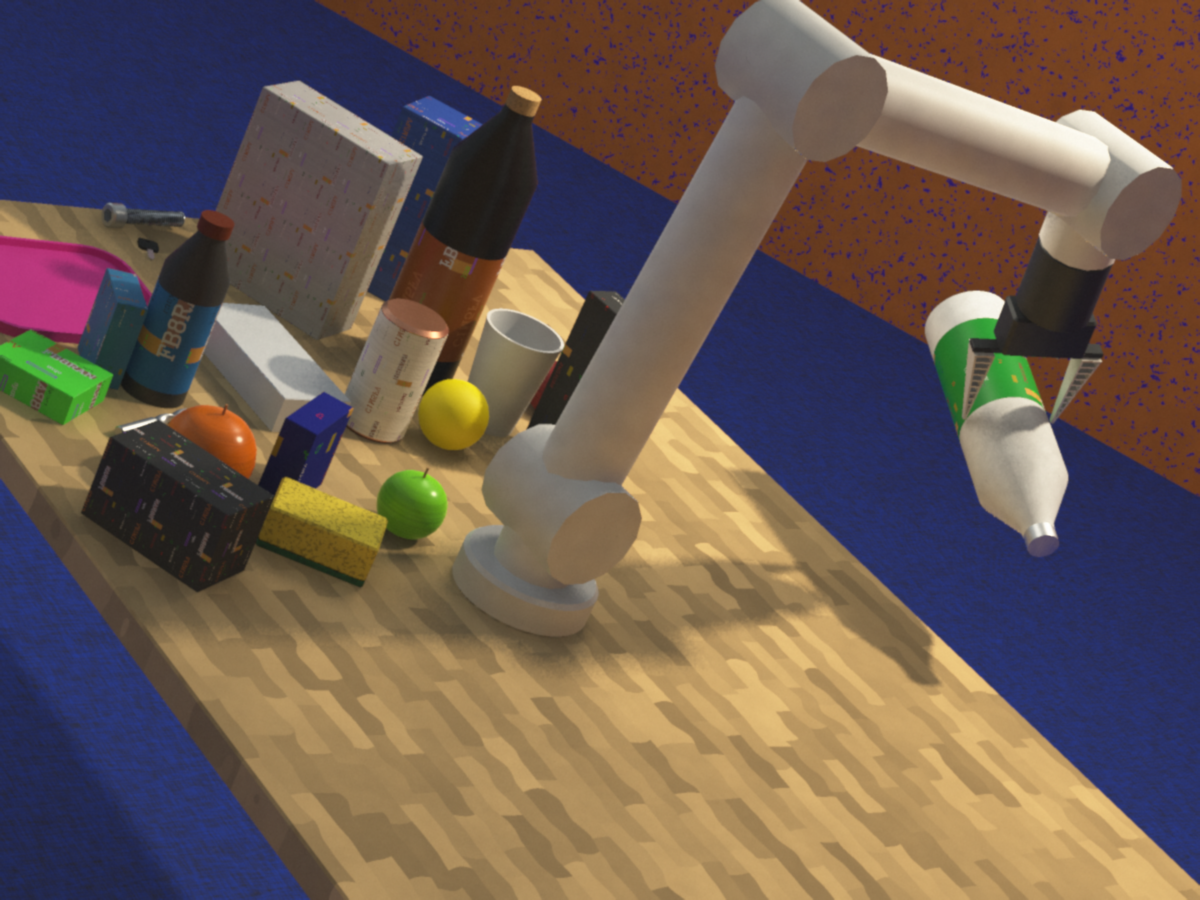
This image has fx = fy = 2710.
- Estimate the true distance between the box at column 312, row 207 and the spot at column 1050, row 320.
- Around 0.71 metres
- How far does the box at column 312, row 207 lie from the point of view of this shot?
- Around 2.61 metres
- What's the distance to the can at column 394, row 369 from the camera position?
- Around 2.47 metres
- Which is farther from the spot the photo was taken from, the spot at column 357, row 203 or the spot at column 1097, row 332?
- The spot at column 1097, row 332
- Which of these is closer to the viewer: the spot at column 809, row 502 or the spot at column 378, row 501?
- The spot at column 378, row 501
- Distance of the spot at column 1050, row 320 from the lens?
- Around 2.50 metres
- What depth would a depth sensor at the camera report for the spot at column 279, row 98?
- Around 2.61 metres
